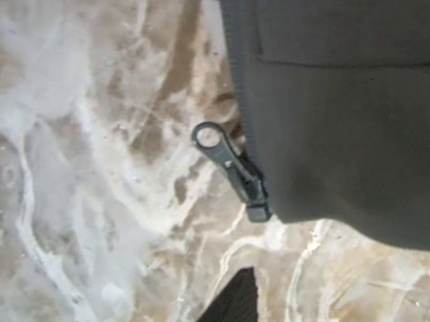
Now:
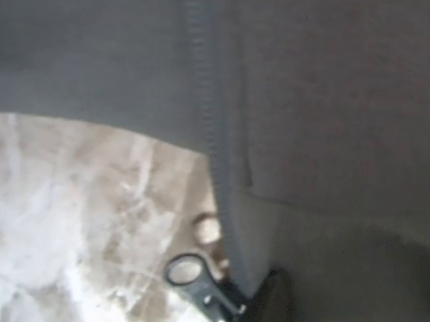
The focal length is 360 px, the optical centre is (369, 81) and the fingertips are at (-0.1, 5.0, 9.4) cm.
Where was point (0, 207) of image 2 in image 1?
[21, 41]
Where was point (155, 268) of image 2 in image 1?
[152, 105]
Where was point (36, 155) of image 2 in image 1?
out of view
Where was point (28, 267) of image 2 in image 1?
[45, 98]
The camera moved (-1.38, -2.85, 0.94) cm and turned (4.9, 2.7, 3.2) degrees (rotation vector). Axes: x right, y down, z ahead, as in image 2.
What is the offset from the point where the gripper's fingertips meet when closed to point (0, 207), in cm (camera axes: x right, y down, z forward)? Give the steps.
Same point in image 1: (21, 41)
Lens distortion: small, but non-square pixels can throw off triangulation
Estimated depth ≈ 9.9 cm
Right of the camera ≈ -10.2 cm
Down from the camera ≈ 3.3 cm
From the fingertips = (right, down, depth) - fingertips = (-10.2, 3.3, 9.9) - (-0.1, 5.0, 9.4) = (-10.1, -1.7, 0.5) cm
Between the fingers? no
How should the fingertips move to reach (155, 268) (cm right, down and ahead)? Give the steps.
Same point in image 1: (152, 105)
Lens distortion: small, but non-square pixels can throw off triangulation
Estimated depth ≈ 10.0 cm
Right of the camera ≈ -5.9 cm
Down from the camera ≈ 4.9 cm
From the fingertips = (right, down, depth) - fingertips = (-5.9, 4.9, 10.0) - (-0.1, 5.0, 9.4) = (-5.8, -0.1, 0.6) cm
Between the fingers? no
